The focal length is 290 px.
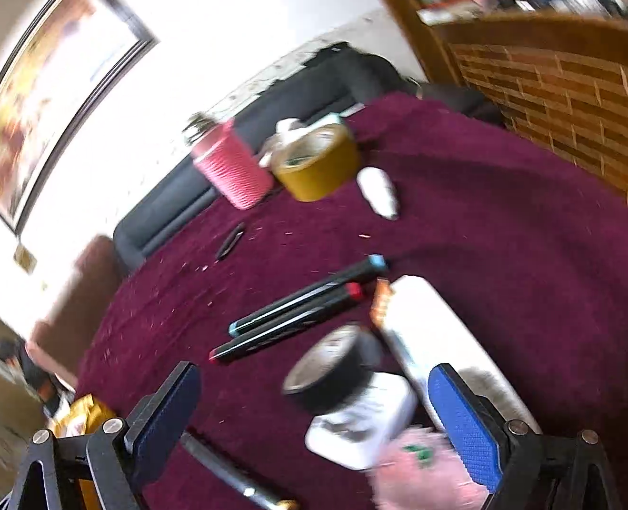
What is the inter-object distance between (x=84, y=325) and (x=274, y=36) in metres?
1.880

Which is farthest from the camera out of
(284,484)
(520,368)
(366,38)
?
(366,38)

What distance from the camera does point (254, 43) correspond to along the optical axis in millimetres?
1266

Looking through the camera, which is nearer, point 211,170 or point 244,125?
point 211,170

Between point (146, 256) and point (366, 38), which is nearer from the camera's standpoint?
point (366, 38)

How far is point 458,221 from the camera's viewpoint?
211 mm

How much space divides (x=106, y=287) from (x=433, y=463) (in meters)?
1.920

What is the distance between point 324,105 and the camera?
130.7 centimetres

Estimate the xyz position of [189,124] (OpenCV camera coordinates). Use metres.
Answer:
(-0.195, -0.212, 0.402)

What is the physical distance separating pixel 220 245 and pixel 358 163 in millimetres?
242

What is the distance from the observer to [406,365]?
5.84 inches

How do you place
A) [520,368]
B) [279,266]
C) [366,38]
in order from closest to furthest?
[520,368] → [279,266] → [366,38]

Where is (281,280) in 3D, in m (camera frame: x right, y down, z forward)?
(-0.032, 0.026, 0.291)

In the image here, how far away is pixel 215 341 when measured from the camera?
0.928ft

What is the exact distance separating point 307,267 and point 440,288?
0.444 feet

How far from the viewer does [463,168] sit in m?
0.244

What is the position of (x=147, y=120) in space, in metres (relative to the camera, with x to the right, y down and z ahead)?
(-0.970, -0.816, 1.387)

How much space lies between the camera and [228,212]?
535 millimetres

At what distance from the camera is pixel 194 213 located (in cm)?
145.4

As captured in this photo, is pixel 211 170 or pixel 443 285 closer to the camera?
pixel 443 285

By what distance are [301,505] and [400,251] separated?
0.195 meters

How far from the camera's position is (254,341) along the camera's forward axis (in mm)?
236

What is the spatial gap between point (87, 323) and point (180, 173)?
98.3cm
